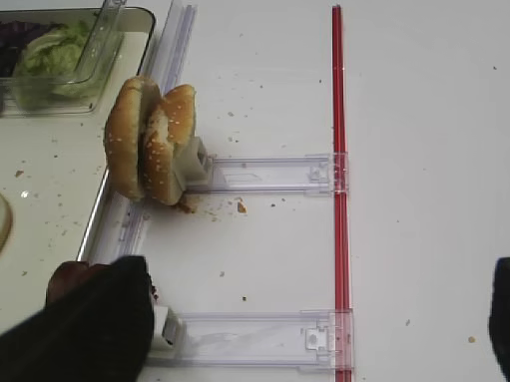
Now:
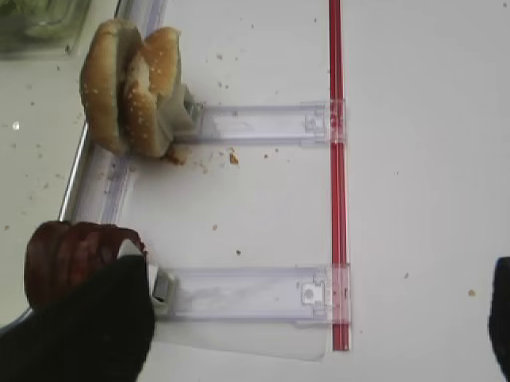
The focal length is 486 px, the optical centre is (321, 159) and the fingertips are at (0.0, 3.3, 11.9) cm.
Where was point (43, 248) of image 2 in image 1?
[63, 285]
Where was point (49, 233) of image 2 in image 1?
[69, 272]
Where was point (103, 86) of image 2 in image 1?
[126, 135]
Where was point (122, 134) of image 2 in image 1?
[140, 181]
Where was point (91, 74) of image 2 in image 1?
[116, 124]
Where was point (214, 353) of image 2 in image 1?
out of view
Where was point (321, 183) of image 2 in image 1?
[325, 231]
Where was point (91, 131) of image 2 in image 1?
[111, 177]
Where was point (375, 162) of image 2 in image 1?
[376, 211]
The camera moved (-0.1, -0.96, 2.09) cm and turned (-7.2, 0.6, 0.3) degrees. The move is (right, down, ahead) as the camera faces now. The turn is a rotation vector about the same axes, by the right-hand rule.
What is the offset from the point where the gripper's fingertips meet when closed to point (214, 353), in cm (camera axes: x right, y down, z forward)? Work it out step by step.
Match in image 1: out of view, so can't triangulate
Estimated depth ≈ 30.4 cm
Right of the camera = (x − centre x) × depth ÷ focal length = (214 − 321) × 30.4 ÷ 486 = -6.7 cm
Down from the camera = (y − centre y) × depth ÷ focal length = (353 − 159) × 30.4 ÷ 486 = 12.1 cm
From the fingertips = (right, down, depth) − fingertips = (-6.7, 12.1, 30.4) − (0.0, 3.3, 11.9) = (-6.7, 8.8, 18.5) cm
Between the fingers? no
